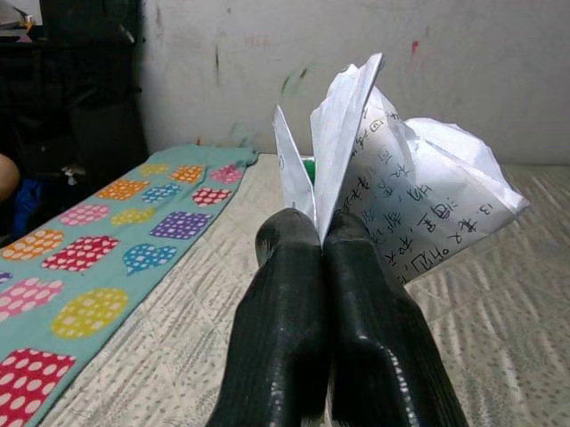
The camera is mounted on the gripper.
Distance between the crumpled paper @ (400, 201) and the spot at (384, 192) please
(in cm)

0.6 centimetres

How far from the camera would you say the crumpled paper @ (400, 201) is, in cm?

10.8 centimetres

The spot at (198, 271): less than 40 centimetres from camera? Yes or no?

no

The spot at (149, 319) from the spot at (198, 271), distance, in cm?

14.9 centimetres

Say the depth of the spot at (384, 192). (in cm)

11.2 centimetres

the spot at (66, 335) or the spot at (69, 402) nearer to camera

the spot at (69, 402)

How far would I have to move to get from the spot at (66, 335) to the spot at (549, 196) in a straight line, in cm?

119.9 centimetres

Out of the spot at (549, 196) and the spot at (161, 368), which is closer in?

the spot at (161, 368)

